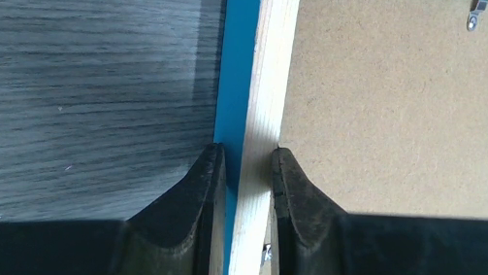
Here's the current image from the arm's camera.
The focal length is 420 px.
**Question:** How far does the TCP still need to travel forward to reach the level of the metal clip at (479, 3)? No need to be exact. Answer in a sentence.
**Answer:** The approach-axis offset between the TCP and the metal clip at (479, 3) is 3 in.

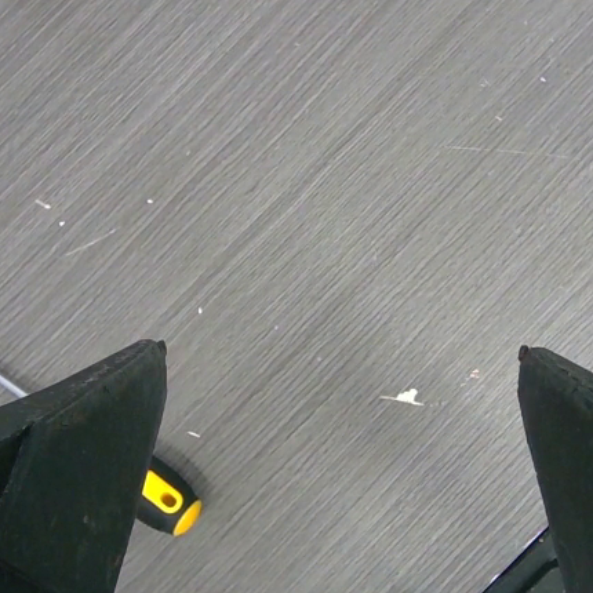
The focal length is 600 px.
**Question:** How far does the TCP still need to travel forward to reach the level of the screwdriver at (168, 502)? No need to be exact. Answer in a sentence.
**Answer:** The approach-axis offset between the TCP and the screwdriver at (168, 502) is 1 in.

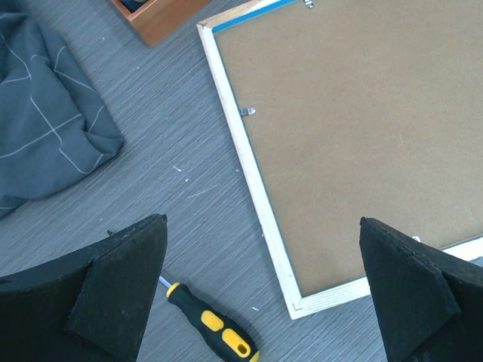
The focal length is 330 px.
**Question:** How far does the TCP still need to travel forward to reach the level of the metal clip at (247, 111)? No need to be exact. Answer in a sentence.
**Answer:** The approach-axis offset between the TCP and the metal clip at (247, 111) is 8 in.

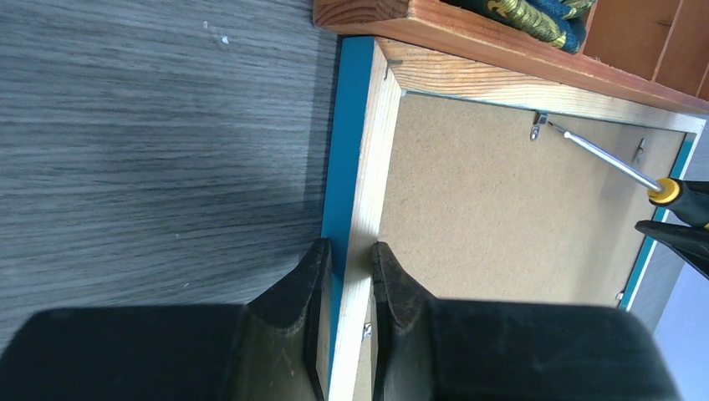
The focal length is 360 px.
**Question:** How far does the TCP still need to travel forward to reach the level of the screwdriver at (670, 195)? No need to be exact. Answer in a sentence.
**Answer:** The approach-axis offset between the TCP and the screwdriver at (670, 195) is 3 in.

